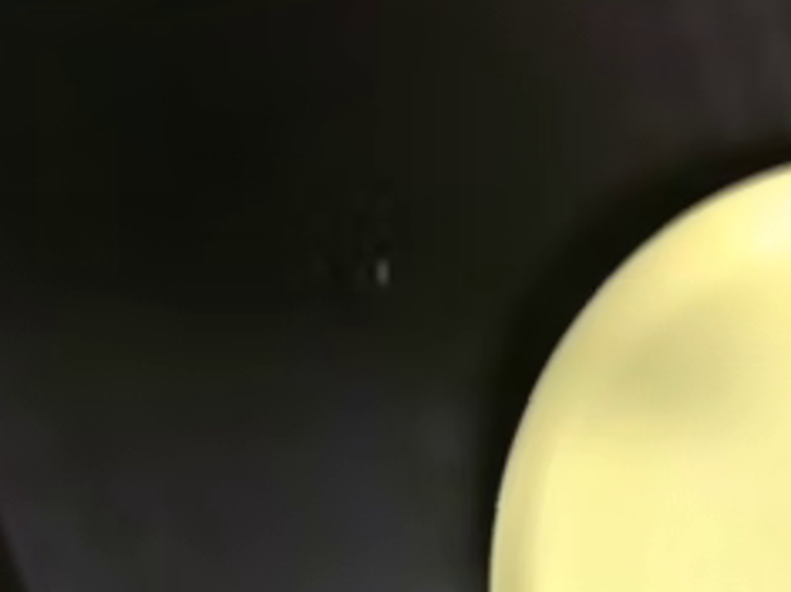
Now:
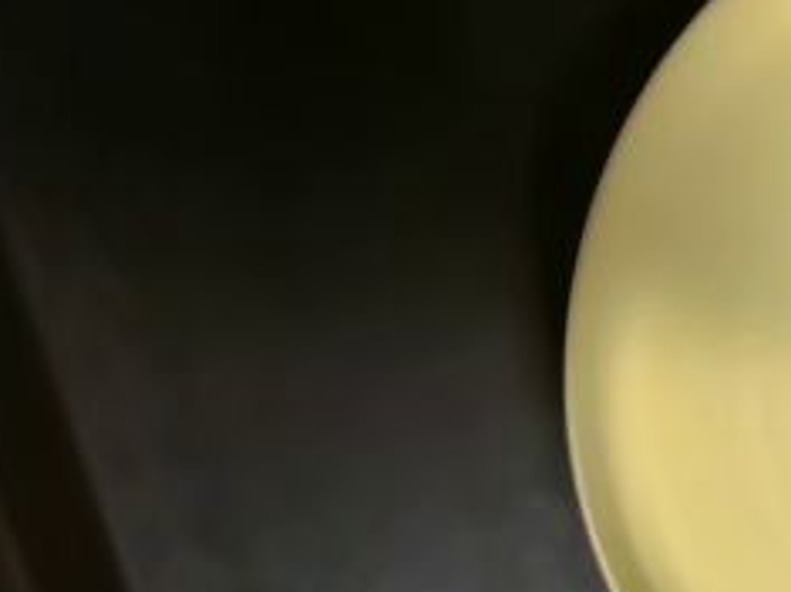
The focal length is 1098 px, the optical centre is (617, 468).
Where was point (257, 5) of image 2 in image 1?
[216, 338]
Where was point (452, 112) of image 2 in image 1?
[383, 408]
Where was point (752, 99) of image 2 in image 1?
[634, 371]
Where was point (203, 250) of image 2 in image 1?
[178, 543]
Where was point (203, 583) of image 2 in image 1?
out of view
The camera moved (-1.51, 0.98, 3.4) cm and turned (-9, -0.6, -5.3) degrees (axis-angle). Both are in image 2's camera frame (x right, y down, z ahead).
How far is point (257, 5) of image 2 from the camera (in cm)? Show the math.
In image 1: (216, 338)
Lens distortion: small
Without the rotation = (216, 338) rotated by (9, 0.6, 5.3) degrees = (238, 122)
Shift in y = 122 - 5 = 117 px
Pixels from centre = 122 - 468 = -346 px
Depth = (focal length * move down - pixels from centre * move ahead) / shift = (1098 * 0.98 - (-346) * 3.4) / 117 = (1076.04 - (-1176.4)) / 117 = 2252.44 / 117 = 19.3 cm
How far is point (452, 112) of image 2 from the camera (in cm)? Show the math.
In image 1: (383, 408)
Lens distortion: small
Without the rotation = (383, 408) rotated by (9, 0.6, 5.3) degrees = (405, 211)
Shift in y = 211 - 112 = 99 px
Pixels from centre = 211 - 468 = -257 px
Depth = (focal length * move down - pixels from centre * move ahead) / shift = (1098 * 0.98 - (-257) * 3.4) / 99 = (1076.04 - (-873.8)) / 99 = 1949.84 / 99 = 19.7 cm
